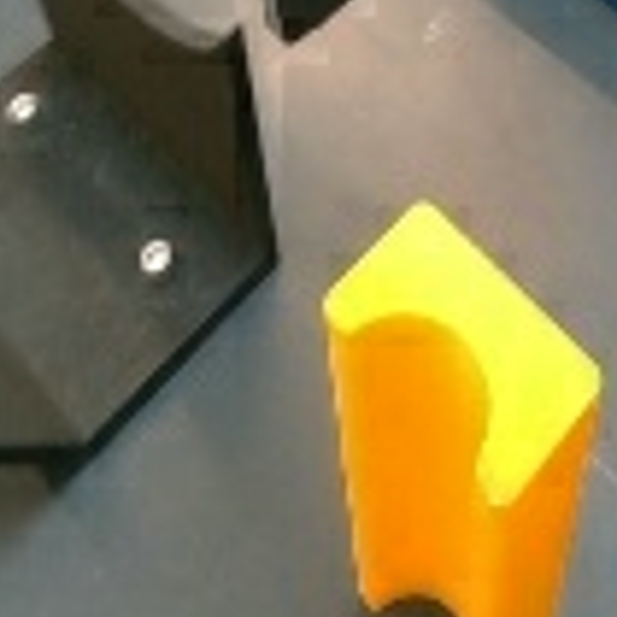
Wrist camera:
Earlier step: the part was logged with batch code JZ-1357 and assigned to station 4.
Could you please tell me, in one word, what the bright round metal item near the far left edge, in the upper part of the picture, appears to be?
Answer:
Screw
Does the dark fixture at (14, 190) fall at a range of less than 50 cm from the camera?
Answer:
yes
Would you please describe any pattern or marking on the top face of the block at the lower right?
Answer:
The top face is plain bright yellow, with no visible pattern or markings.
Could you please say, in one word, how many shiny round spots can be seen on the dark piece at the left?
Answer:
Two
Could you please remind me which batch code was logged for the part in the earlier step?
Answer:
Batch code JZ-1357
